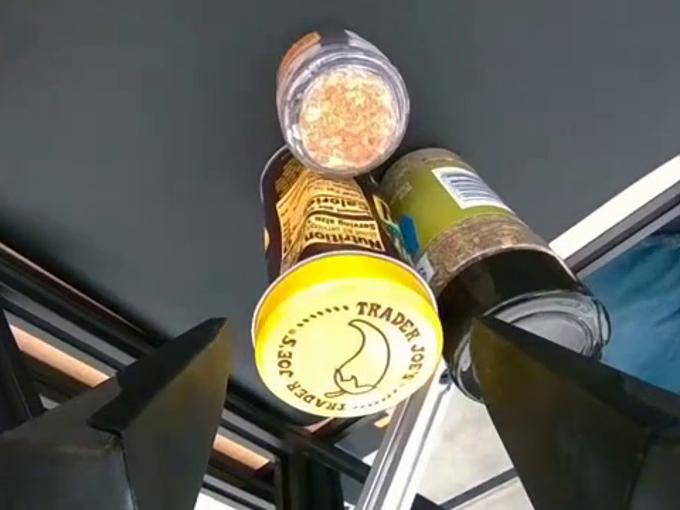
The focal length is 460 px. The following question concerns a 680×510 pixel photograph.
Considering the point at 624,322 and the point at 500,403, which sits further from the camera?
the point at 624,322

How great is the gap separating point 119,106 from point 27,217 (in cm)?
6.7

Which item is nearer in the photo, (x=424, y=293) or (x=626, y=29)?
(x=424, y=293)

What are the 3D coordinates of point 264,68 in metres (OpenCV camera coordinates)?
(-0.029, -0.071, 0.172)

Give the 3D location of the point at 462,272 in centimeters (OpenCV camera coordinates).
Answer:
(3.5, 0.5, 13.5)

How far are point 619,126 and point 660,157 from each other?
3.0 cm

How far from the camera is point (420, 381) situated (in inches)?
4.82

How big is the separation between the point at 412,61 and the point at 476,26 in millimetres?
27

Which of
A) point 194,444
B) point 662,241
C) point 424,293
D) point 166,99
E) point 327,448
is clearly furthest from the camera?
point 662,241

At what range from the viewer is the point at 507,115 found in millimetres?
201

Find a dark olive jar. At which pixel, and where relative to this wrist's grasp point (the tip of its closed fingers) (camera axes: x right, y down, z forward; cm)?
[485, 248], offset (4.1, -2.2, 2.8)

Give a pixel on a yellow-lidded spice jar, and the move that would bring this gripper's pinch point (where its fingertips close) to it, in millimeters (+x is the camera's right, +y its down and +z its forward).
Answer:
(350, 347), offset (1, 2, 3)

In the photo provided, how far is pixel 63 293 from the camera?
0.664 feet

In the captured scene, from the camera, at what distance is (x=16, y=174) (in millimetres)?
178

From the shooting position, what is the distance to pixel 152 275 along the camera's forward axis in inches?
8.38

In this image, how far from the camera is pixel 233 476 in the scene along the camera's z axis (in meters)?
0.283

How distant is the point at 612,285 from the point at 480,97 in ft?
1.507

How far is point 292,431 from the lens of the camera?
0.901 ft

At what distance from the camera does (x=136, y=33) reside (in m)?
0.160
